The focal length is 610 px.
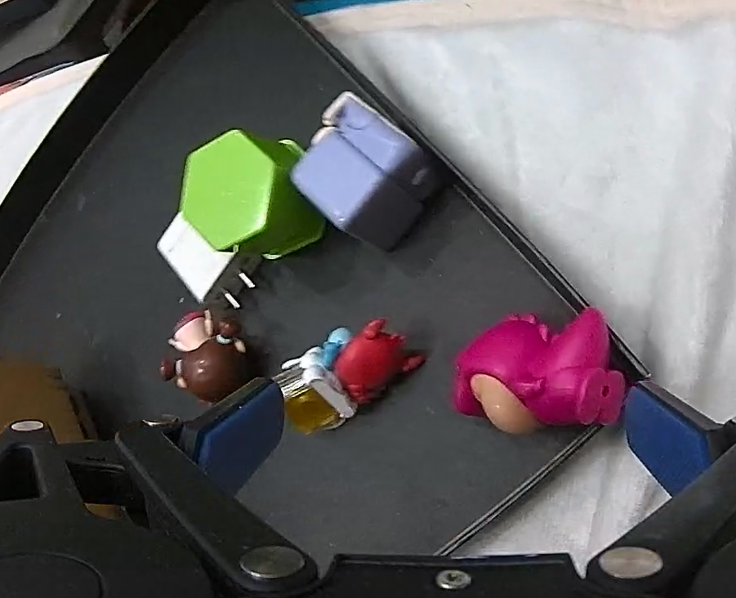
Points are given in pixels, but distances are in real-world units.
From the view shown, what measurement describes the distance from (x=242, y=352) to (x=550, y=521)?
144 mm

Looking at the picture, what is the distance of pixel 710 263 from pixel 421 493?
13.6 centimetres

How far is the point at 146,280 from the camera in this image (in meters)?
0.32

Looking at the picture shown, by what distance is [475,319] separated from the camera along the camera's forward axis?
22.9 centimetres

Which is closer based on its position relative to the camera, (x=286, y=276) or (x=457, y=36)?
(x=457, y=36)

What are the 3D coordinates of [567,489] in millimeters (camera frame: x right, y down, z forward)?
(67, 68, 197)

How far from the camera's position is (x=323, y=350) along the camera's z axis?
22.6 cm

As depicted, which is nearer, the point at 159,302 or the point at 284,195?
the point at 284,195

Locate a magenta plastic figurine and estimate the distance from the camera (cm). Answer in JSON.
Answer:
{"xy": [538, 376], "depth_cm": 17.8}

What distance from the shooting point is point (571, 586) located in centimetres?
5.5

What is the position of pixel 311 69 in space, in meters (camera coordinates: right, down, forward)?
(-0.030, -0.114, 0.290)

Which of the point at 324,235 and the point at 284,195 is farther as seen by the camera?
the point at 324,235

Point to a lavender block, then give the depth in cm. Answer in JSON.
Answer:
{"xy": [367, 184], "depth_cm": 21.5}

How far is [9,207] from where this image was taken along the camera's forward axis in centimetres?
36.5

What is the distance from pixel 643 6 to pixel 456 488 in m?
0.20

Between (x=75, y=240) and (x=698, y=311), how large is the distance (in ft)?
1.14

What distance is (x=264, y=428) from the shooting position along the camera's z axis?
0.13 metres

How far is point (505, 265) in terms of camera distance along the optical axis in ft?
0.74

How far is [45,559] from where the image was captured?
0.06 m
